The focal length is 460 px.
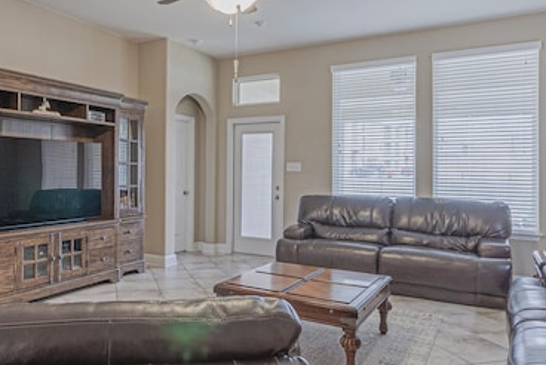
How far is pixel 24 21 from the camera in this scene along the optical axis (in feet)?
14.2

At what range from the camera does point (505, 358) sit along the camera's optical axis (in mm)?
3334

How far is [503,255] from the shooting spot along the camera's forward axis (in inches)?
182

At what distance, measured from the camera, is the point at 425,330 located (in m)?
3.81

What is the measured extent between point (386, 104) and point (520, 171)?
5.35 feet

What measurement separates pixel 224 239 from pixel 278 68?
264 centimetres

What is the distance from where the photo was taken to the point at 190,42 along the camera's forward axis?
19.7 ft

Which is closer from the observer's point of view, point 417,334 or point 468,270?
point 417,334

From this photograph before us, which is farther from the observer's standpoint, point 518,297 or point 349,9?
point 349,9

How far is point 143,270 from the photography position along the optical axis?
544 cm

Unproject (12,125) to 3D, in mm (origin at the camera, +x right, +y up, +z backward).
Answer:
(-2505, 551, -4067)

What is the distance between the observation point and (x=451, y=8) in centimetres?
504

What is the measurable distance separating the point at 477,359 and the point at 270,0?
140 inches

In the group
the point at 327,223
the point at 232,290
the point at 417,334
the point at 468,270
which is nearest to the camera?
the point at 232,290

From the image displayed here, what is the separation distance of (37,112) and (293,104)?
11.5ft

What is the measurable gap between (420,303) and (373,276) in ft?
4.01

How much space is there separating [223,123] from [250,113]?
0.45 m

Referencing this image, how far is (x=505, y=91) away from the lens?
5.45 m

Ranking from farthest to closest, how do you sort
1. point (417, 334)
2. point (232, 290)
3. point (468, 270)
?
point (468, 270) → point (417, 334) → point (232, 290)

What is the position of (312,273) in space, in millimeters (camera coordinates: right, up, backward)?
(288, -714, -3658)

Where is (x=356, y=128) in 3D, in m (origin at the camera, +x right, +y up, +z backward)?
(1.06, 0.71, -6.18)

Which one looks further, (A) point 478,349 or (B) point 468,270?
(B) point 468,270

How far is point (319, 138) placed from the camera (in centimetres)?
637
